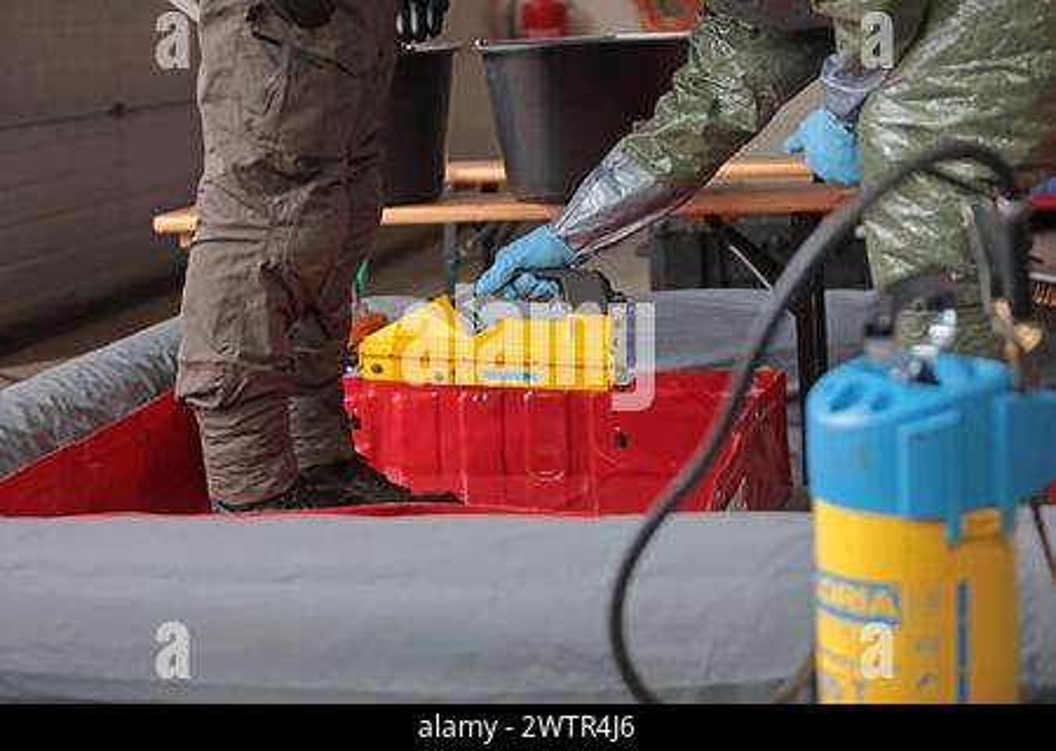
Operator: The yellow equipment item at pixel column 508, row 343 — how long is it? Measure in feet.
Robot: Roughly 1.2 feet at its longest.
Operator: The red plastic crate at pixel column 576, row 442 — how long is it? Measure in feet.
Robot: Roughly 2.0 feet at its longest.
Operator: the depth at the yellow equipment item at pixel column 508, row 343? Measure in feet.
Robot: Roughly 11.7 feet from the viewpoint.
Operator: How wide must the gripper open to fit around the blue latex glove at pixel column 522, row 266? Measure in feet.
Robot: About 0.3 feet, judging by the image.
Operator: Does the black hose at pixel column 754, row 360 or the red plastic crate at pixel column 576, row 442 sit farther from the camera?
Robot: The red plastic crate is deeper.
Operator: Check whether the black hose at pixel column 754, row 360 measures more than 0.1 feet from side to side. Write 1 for yes and 0 for no.
Robot: 0
Operator: Can you estimate how far the black hose at pixel column 754, row 360 is from the red plastic crate at pixel column 576, row 442? Measure in feet.
Robot: 4.5 feet
Operator: The blue latex glove at pixel column 522, row 266 — depth? Measure in feet.
Robot: Its depth is about 11.6 feet.
